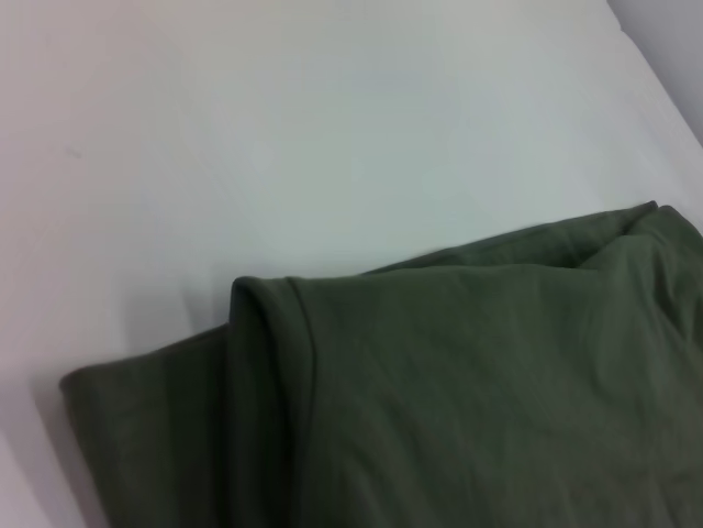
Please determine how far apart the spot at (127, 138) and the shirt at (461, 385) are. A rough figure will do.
Approx. 15 centimeters

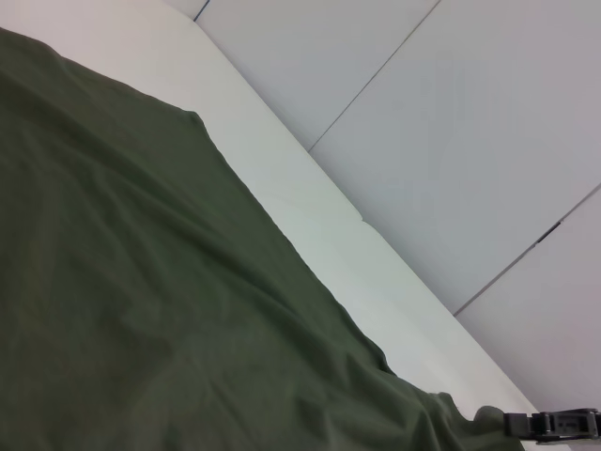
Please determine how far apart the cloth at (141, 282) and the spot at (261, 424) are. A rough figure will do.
Approx. 12 centimeters

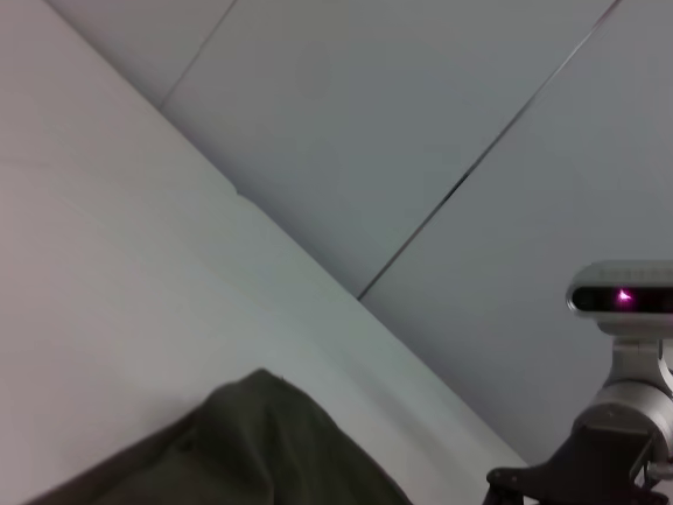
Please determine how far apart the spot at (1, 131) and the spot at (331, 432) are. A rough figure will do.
Approx. 36 centimeters

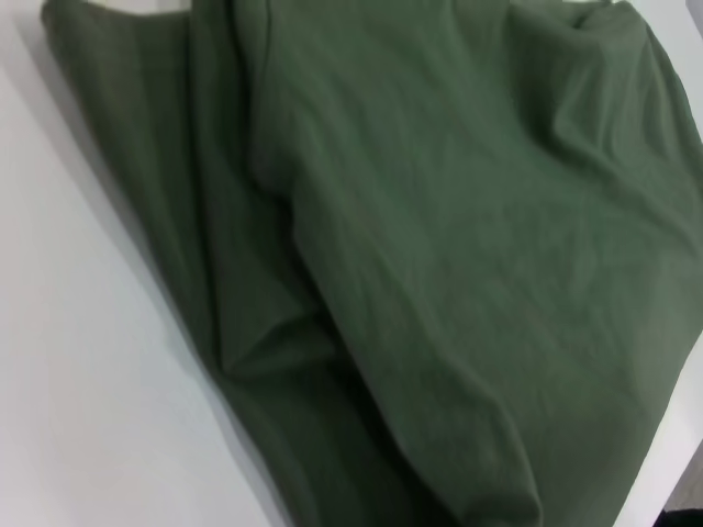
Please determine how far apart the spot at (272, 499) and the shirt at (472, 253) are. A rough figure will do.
Approx. 15 centimeters

